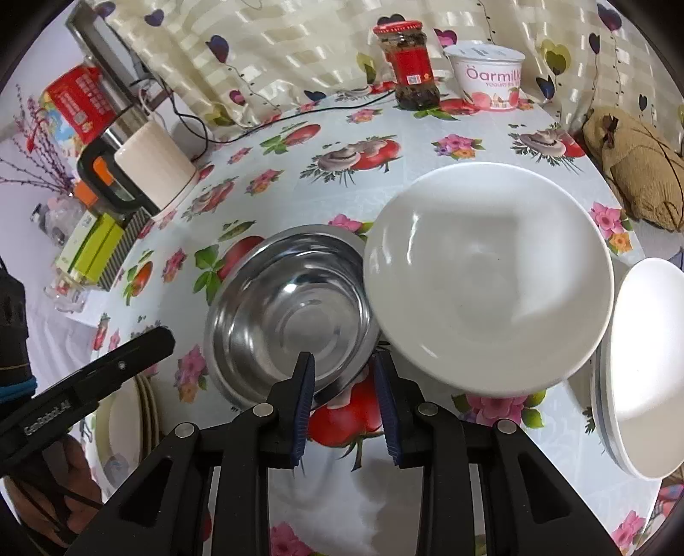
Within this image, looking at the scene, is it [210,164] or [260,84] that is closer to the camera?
[260,84]

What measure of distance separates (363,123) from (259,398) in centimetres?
35.9

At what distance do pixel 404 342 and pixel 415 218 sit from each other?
63 mm

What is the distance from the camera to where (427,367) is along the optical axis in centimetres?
8.1

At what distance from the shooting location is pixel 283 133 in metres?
0.400

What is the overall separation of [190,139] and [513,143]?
664 mm

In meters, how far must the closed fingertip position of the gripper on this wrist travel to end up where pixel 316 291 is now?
0.070

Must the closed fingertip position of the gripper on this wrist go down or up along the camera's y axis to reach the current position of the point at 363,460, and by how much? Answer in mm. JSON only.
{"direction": "down", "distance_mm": 63}

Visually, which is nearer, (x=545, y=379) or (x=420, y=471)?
(x=545, y=379)

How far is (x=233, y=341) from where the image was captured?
17.7 centimetres

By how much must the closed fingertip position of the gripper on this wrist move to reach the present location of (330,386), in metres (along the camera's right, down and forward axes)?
(-0.006, 0.011, -0.004)

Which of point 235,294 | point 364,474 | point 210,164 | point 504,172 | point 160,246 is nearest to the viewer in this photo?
point 504,172

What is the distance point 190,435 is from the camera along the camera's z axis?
6.2 centimetres

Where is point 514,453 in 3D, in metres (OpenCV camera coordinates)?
(0.049, 0.046, 0.052)

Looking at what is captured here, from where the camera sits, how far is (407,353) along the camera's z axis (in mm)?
85

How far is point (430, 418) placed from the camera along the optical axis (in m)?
0.073

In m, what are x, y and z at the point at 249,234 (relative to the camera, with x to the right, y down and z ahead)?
(-0.101, -0.062, 0.272)

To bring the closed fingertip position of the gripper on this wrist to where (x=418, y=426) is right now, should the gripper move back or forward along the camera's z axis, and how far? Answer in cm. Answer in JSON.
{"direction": "back", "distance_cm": 5.6}

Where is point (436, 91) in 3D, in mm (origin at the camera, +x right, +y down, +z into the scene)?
(132, -277, 270)

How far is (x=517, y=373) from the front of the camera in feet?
0.233

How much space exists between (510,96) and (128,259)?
0.722m

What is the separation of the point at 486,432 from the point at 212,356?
162 mm

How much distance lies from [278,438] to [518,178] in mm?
151

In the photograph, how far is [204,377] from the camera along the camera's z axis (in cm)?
20.1

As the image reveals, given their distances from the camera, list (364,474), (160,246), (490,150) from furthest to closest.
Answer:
(160,246)
(490,150)
(364,474)

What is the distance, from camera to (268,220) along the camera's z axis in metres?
0.271

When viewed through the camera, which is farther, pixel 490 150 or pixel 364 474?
pixel 490 150
